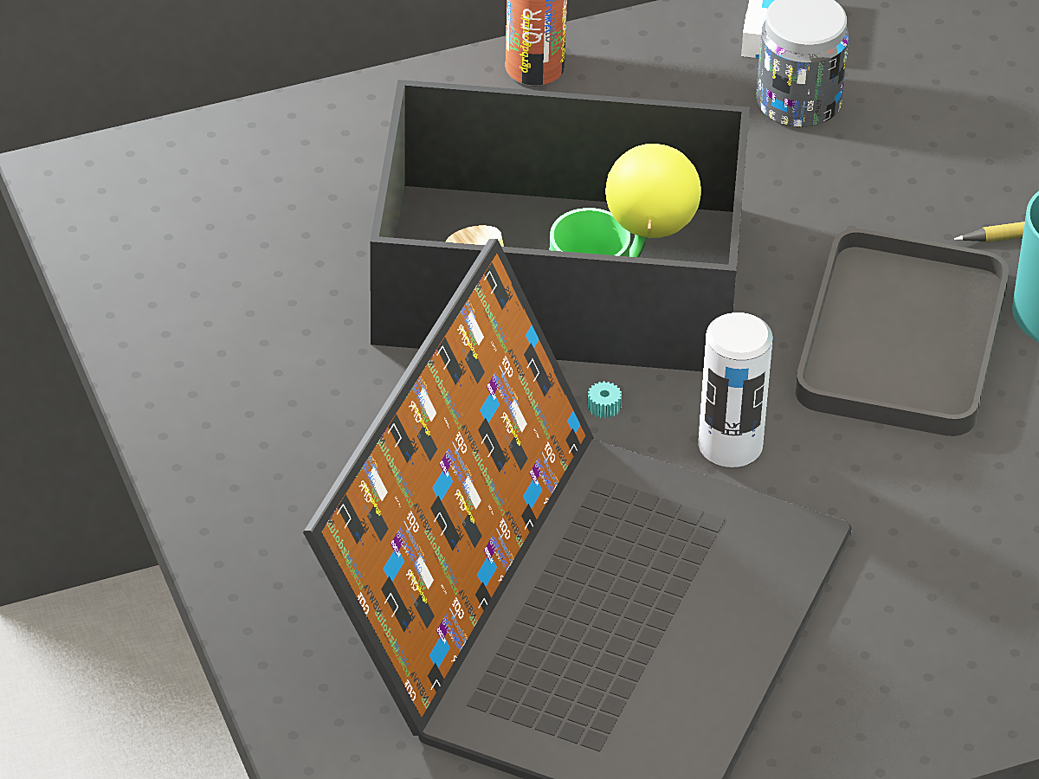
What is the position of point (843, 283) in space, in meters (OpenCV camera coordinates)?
(0.276, -0.090, 3.539)

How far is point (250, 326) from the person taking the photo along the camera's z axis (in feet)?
11.457

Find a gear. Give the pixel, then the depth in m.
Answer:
(604, 400), 3.420 m

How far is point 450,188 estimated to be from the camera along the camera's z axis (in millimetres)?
3609

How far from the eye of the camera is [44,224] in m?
3.573

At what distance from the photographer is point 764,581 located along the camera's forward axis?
3289 mm

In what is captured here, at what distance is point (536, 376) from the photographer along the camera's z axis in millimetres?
3323

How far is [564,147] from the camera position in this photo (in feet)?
11.686

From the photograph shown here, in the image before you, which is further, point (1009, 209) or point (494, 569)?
point (1009, 209)

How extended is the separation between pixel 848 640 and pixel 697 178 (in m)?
0.421

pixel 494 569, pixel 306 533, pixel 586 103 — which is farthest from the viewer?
pixel 586 103

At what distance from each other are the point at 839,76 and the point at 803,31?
61 millimetres

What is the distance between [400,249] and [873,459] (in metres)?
0.423

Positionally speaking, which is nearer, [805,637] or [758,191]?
[805,637]

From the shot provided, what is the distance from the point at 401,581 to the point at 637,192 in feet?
1.434

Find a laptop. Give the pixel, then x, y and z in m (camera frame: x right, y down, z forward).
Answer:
(558, 566), at (0.031, 0.140, 3.294)

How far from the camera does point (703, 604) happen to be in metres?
3.271

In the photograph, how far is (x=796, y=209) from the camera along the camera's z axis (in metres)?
3.605

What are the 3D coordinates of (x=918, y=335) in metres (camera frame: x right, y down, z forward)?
(0.336, -0.046, 3.497)
